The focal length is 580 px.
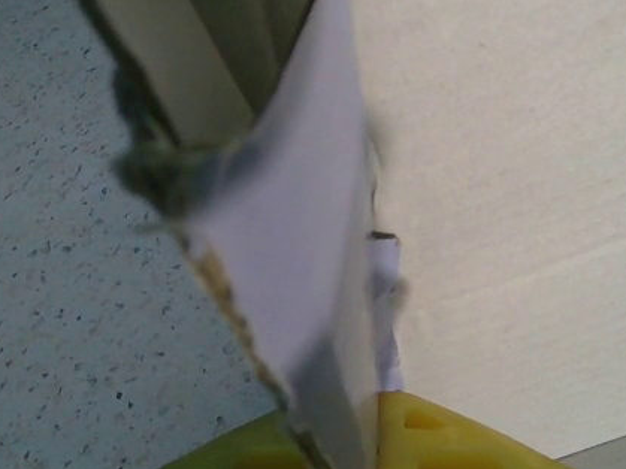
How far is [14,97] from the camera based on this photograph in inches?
11.25

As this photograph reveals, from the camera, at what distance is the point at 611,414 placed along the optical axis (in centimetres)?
13.3

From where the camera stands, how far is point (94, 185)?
234 mm

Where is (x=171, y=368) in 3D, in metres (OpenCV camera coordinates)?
(-0.042, 0.040, 0.180)

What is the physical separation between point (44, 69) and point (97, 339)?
0.163 meters

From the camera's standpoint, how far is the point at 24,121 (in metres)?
0.272

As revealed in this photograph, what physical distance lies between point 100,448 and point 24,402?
0.114 feet

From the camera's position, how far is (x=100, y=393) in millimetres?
183

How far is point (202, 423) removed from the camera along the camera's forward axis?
6.58 inches

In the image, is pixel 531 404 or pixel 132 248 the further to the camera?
pixel 132 248

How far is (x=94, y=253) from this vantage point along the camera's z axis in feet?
0.704

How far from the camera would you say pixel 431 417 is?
80mm

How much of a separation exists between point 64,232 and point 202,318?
0.075m

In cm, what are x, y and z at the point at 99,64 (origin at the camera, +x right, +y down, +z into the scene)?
(-10.0, -8.0, 27.9)

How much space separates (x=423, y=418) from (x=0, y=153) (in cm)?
24.6

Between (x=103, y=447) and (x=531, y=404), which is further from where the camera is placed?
(x=103, y=447)

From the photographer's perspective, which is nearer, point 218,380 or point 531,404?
point 531,404
